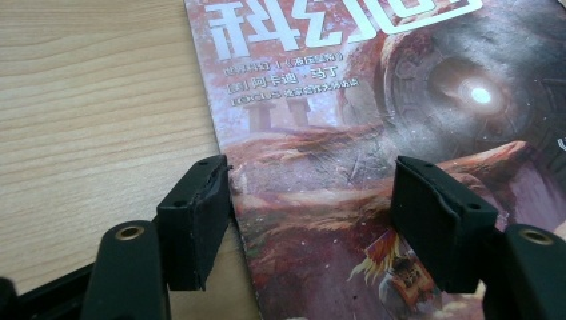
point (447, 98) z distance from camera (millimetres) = 122
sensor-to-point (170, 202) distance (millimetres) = 66
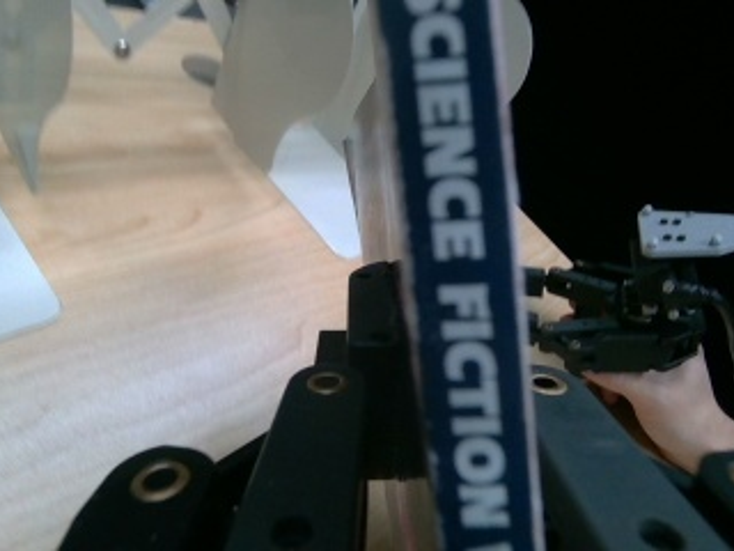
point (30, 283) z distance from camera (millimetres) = 225
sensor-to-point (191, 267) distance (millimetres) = 276
